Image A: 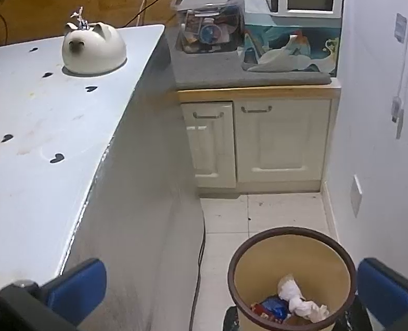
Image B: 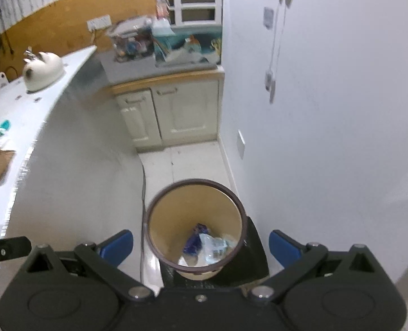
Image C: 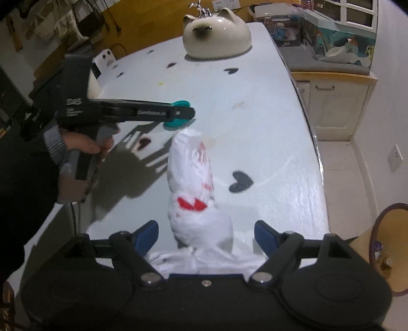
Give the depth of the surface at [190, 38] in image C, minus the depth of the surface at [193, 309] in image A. -0.83 metres
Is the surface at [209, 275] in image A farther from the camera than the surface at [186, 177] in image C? yes
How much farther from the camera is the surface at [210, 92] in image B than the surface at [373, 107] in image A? 0.16 metres
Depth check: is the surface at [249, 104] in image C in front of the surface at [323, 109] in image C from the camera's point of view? yes
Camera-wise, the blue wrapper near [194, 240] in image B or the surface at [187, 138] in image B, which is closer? the blue wrapper near [194, 240] in image B
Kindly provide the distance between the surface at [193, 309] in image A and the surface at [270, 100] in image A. 0.75 metres
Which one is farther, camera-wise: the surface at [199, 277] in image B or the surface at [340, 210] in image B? the surface at [199, 277] in image B
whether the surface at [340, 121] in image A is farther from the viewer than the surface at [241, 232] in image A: no
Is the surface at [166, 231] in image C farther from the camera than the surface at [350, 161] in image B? no
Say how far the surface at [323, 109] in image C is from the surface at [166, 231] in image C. 0.99 metres
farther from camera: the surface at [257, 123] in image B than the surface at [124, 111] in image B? no
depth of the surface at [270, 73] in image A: 1.30 metres
